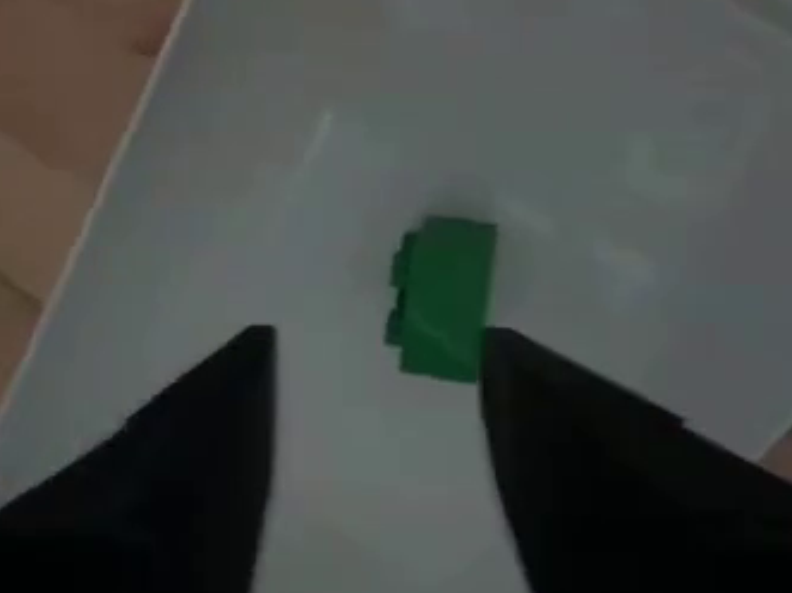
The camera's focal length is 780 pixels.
What's the actual width across the green block? -> The green block is approximately 0.022 metres in width.
Tell me the distance from the camera to the green block. -> The depth of the green block is 0.194 metres.
Need the green block's length. -> At full length, the green block measures close to 0.040 metres.
